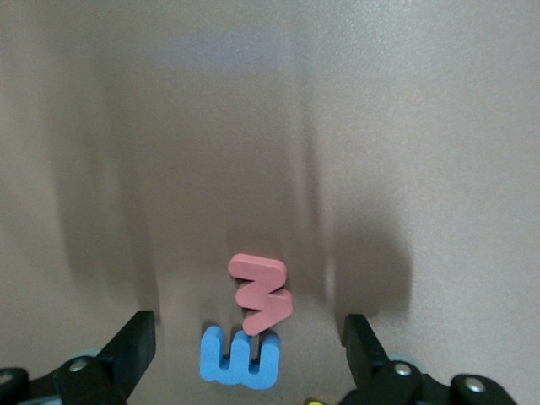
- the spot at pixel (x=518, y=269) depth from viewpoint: 0.13 meters
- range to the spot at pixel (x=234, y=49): 0.13 meters
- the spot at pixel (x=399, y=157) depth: 0.13 meters
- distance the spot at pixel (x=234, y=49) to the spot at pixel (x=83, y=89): 0.07 meters
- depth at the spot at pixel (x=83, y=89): 0.14 meters
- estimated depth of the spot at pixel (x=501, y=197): 0.13 meters
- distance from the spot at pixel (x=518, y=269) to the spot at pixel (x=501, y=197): 0.03 meters
